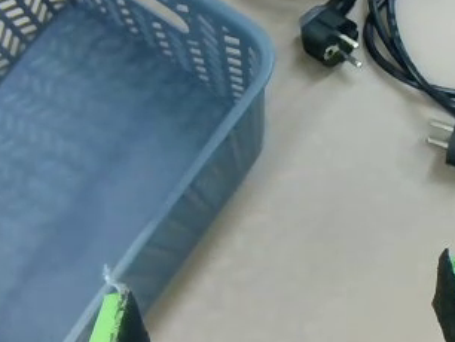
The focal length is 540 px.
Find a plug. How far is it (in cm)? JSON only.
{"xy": [330, 36], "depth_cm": 36.1}
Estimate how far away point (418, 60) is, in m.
0.39
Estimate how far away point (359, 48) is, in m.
0.39
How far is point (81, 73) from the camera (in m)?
0.38
